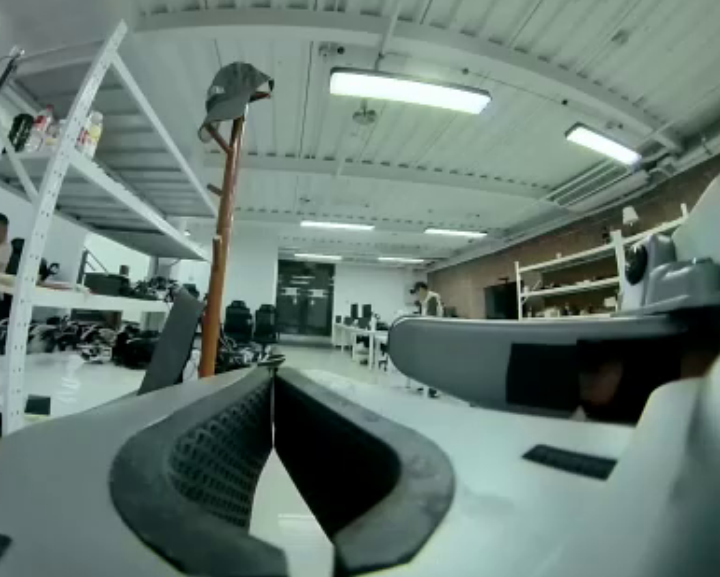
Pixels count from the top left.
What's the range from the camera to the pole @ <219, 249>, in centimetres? Its depth is about 50.0 cm.
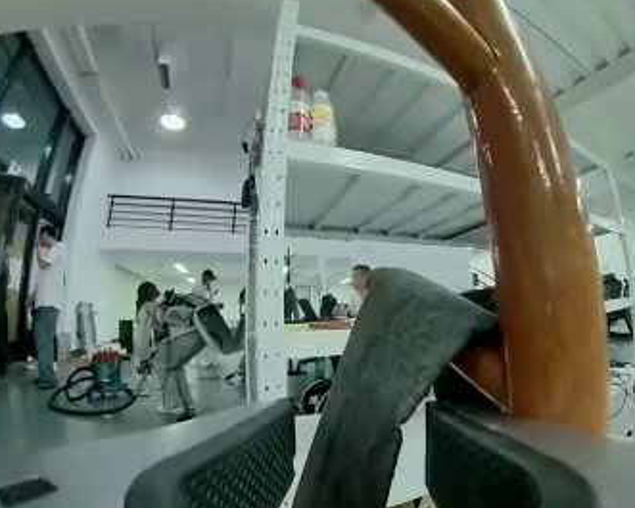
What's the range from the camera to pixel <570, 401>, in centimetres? Its depth is about 6.5 cm.
